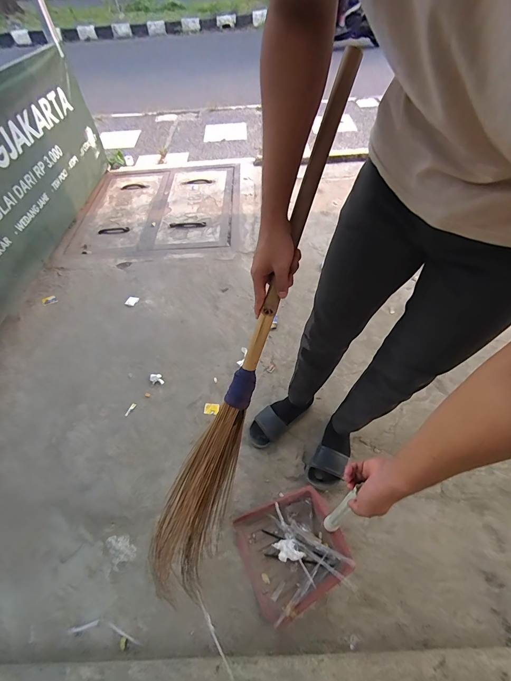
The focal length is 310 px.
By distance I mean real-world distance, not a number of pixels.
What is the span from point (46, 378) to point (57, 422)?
0.219 m

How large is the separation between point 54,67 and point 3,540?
2524mm

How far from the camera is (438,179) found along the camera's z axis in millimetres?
397

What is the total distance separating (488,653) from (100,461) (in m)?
1.180

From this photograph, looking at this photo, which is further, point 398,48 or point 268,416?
point 268,416

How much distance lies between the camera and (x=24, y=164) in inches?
62.14

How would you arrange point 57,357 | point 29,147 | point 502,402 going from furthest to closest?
point 29,147 > point 57,357 > point 502,402

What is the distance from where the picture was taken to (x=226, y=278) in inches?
62.43

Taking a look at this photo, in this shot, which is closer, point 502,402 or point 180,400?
point 502,402

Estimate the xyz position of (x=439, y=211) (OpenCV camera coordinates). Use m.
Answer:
(0.246, -0.173, 0.410)

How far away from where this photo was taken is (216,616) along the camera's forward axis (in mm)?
808

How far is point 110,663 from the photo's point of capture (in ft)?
2.371

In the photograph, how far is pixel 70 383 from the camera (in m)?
1.231

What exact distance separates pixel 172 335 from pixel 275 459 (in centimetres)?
69.7

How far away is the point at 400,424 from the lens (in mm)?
1113

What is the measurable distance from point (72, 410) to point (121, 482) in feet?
1.185

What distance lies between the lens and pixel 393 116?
17.32 inches

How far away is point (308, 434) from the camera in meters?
1.090

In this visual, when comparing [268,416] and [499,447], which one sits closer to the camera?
[499,447]

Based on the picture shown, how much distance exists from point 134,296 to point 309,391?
1023 mm

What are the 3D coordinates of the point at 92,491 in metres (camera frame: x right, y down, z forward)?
(-0.534, 0.496, 1.003)

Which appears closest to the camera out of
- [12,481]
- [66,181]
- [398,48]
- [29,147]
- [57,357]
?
[398,48]

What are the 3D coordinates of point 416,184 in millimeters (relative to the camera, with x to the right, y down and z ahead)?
(219, -212, 417)
